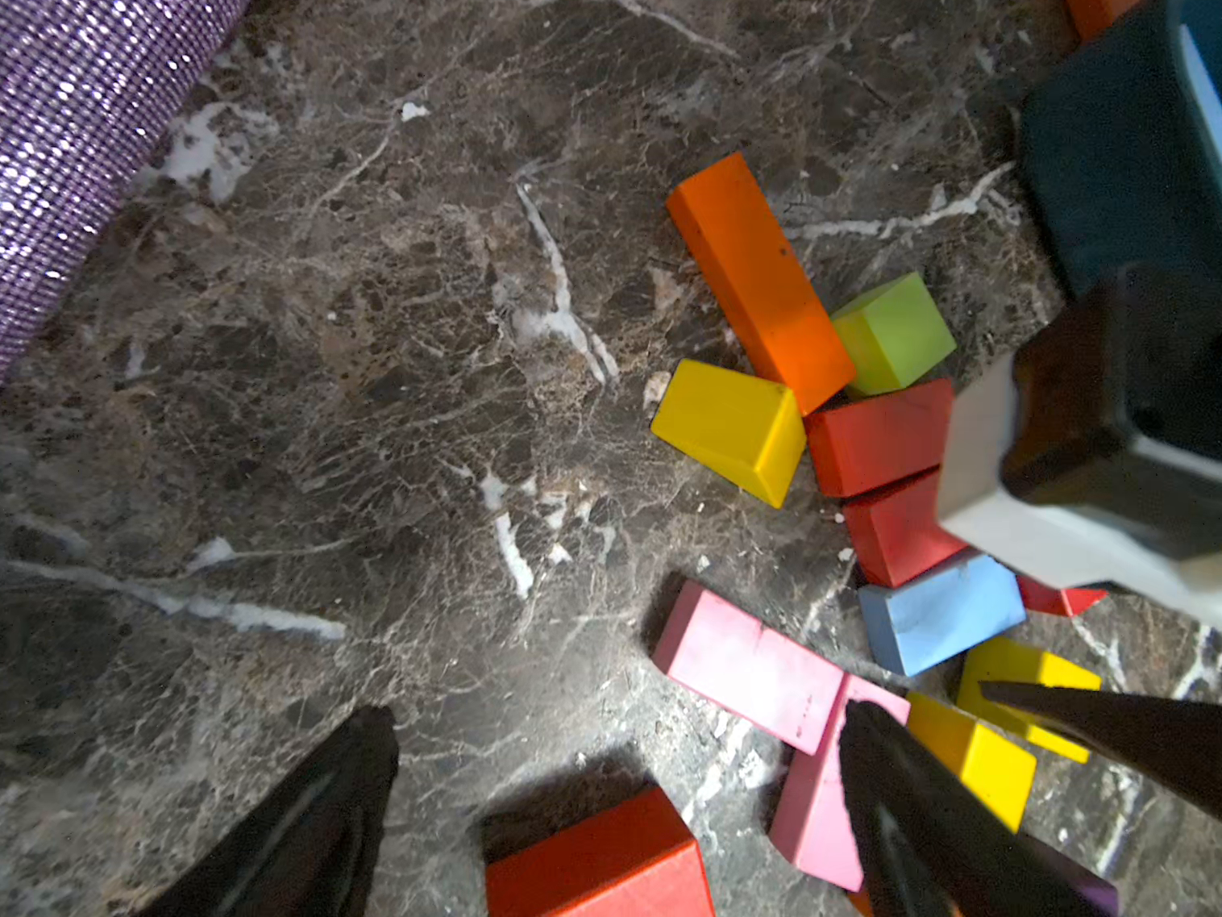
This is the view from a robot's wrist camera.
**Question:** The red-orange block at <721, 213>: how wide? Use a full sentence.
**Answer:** The physical width of the red-orange block at <721, 213> comes out to 3.2cm.

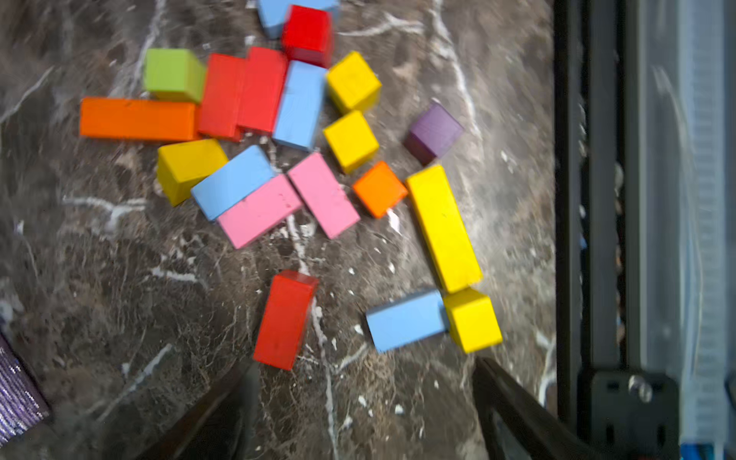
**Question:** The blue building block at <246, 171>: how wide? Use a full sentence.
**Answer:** The physical width of the blue building block at <246, 171> comes out to 2.8cm.

